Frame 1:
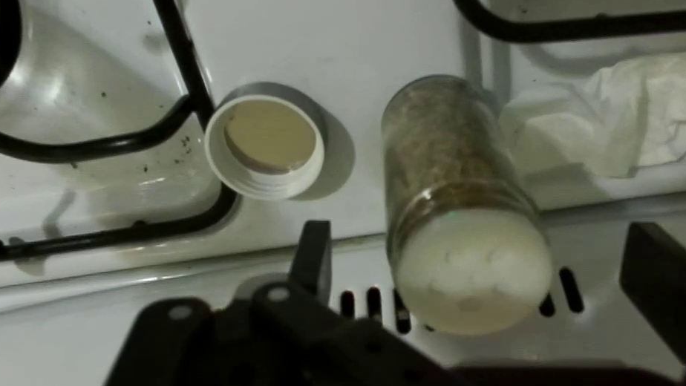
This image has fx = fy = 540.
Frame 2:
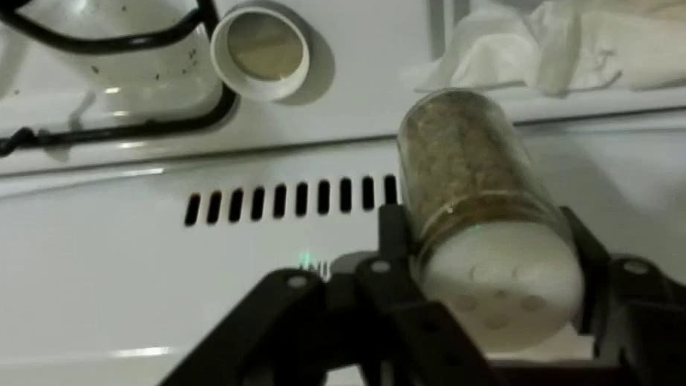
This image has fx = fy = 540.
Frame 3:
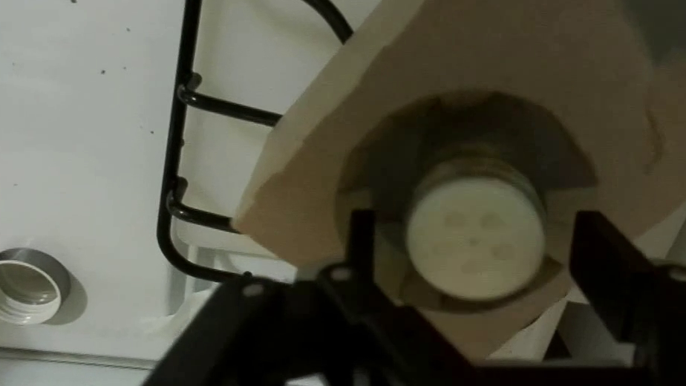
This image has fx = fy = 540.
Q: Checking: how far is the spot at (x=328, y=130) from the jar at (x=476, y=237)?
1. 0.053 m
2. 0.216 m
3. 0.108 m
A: 1
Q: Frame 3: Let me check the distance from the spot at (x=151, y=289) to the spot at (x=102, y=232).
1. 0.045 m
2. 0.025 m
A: 1
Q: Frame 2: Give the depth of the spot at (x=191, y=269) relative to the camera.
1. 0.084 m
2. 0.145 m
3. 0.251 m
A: 3
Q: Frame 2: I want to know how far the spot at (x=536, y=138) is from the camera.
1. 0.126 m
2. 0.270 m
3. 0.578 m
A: 2
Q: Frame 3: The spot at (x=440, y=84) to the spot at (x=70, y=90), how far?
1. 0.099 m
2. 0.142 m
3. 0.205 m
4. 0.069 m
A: 3
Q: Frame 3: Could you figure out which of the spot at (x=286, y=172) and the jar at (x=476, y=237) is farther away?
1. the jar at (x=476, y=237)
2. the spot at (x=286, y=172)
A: 2
